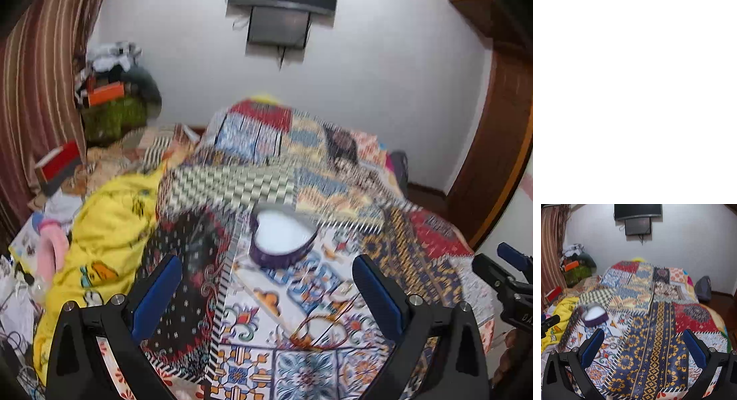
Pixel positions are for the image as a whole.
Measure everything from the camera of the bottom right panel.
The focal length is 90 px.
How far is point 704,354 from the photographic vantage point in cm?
5.6

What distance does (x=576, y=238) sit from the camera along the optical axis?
1302 millimetres

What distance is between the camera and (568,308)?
1.591ft

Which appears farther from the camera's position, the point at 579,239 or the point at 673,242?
the point at 579,239

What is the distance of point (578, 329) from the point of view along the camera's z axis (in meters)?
0.277

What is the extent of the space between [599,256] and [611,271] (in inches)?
44.33

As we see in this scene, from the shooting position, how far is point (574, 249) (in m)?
1.184

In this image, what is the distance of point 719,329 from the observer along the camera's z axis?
20.9cm

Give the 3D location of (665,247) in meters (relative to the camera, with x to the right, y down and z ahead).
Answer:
(0.408, -0.847, 1.233)

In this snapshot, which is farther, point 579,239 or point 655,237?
point 579,239

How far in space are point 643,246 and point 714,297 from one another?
63.37 inches

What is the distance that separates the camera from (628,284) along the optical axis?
0.675 metres

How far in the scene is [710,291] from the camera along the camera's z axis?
1.196 metres

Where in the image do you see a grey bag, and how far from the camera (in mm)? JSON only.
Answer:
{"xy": [703, 288], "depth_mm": 1193}

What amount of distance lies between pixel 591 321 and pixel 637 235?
1.449m

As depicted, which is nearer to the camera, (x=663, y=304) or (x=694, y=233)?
(x=663, y=304)

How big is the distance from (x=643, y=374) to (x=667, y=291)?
54.5cm

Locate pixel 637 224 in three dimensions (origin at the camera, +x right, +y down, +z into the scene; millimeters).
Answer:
(-42, -1146, 1025)
